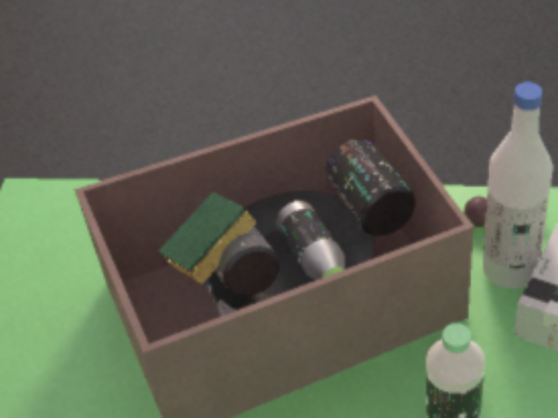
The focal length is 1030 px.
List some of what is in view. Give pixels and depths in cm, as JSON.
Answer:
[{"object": "sponge", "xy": [205, 236], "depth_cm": 120.3}, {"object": "bottle", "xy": [518, 195], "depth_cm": 119.2}]

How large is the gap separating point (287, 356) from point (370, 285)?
12.5 cm

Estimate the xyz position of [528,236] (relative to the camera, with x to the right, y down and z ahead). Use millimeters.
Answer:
(302, 34, 1243)

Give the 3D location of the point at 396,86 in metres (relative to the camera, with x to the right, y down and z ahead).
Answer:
(0.330, -0.350, 2.953)

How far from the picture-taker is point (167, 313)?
1.34 m

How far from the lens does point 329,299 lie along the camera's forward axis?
3.783 feet

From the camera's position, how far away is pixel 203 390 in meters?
1.17

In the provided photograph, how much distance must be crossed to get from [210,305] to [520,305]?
0.39 metres

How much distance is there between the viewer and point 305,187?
1395mm

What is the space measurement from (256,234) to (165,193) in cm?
14.8

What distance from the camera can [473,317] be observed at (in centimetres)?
128.8

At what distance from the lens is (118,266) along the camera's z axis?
53.75 inches

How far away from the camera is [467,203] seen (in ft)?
4.52

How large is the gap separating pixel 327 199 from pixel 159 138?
159.5 centimetres

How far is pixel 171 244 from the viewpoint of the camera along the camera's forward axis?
1.22 metres
